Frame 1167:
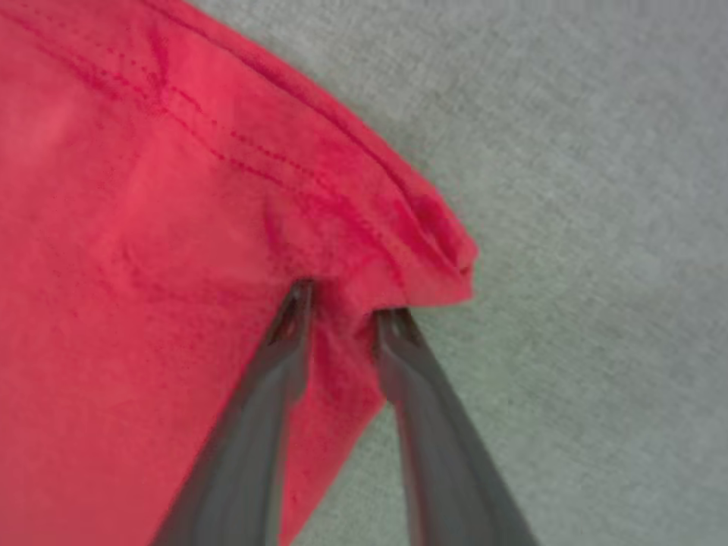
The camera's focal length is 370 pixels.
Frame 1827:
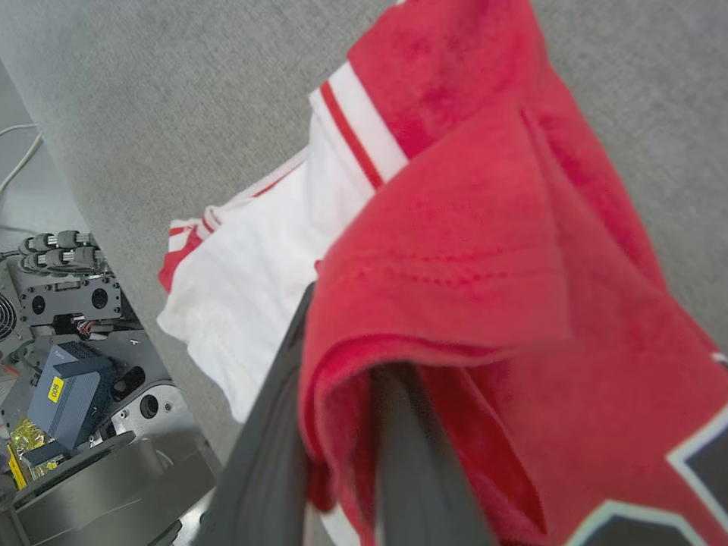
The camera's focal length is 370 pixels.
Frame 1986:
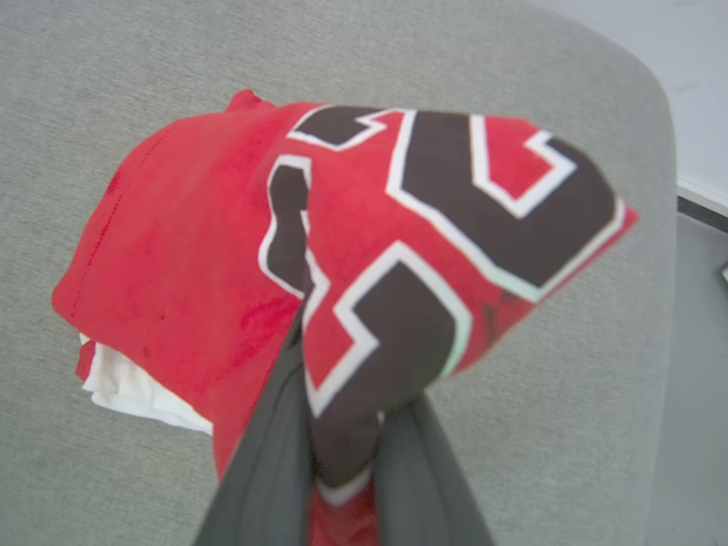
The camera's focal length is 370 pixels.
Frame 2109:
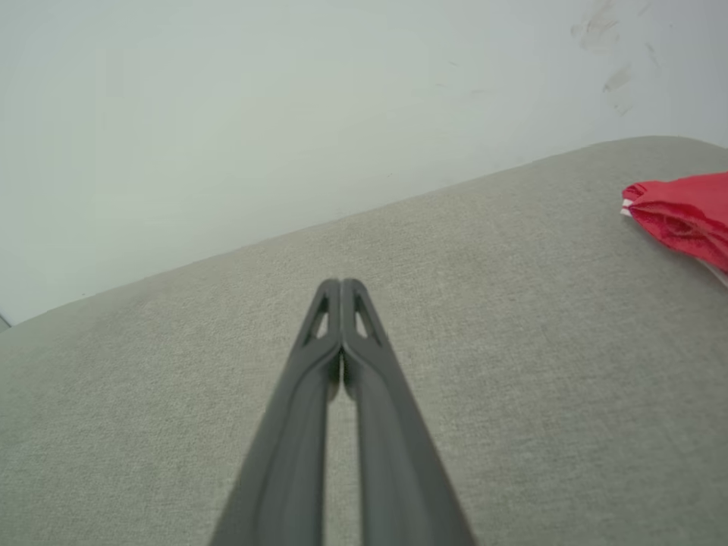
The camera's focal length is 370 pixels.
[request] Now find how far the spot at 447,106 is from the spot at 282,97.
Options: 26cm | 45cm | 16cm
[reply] 26cm
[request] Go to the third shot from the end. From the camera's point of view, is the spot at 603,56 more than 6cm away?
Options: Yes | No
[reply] Yes
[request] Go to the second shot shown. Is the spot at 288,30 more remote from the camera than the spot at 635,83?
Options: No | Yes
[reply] Yes
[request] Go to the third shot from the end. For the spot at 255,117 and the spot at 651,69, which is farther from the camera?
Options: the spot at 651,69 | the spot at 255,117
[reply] the spot at 255,117
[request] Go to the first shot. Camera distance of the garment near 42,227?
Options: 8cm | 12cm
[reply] 8cm
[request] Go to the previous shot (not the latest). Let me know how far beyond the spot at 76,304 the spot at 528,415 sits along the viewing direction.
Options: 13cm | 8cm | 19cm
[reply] 8cm
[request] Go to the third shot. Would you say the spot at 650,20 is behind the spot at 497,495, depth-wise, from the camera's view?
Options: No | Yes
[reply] Yes
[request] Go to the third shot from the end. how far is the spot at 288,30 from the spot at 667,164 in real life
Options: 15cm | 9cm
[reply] 15cm
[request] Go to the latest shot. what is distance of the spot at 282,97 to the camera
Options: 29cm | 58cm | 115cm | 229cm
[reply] 58cm
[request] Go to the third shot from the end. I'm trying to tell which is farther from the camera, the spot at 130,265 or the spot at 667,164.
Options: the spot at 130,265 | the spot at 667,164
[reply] the spot at 130,265
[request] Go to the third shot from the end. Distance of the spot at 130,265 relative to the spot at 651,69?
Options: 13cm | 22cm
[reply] 22cm
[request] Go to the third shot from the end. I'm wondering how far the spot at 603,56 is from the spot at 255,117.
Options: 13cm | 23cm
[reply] 13cm
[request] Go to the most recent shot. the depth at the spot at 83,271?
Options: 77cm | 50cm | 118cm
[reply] 77cm
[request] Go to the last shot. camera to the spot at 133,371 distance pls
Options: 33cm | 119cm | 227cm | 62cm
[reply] 33cm
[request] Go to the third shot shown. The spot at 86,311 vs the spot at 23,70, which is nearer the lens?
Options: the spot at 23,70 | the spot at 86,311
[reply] the spot at 86,311
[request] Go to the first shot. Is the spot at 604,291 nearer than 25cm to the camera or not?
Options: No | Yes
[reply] Yes
